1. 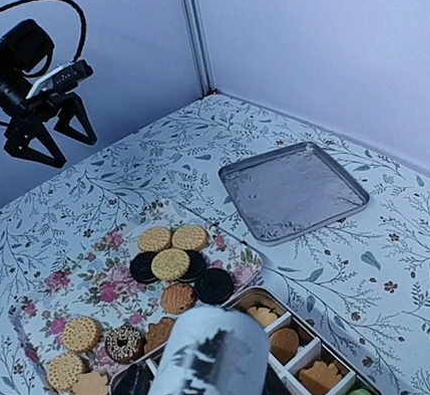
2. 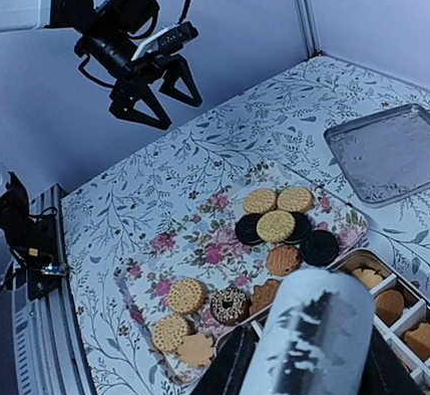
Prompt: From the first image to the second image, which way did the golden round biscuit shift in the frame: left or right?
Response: right

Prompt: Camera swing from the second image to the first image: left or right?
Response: right

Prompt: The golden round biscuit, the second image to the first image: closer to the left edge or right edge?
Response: left edge

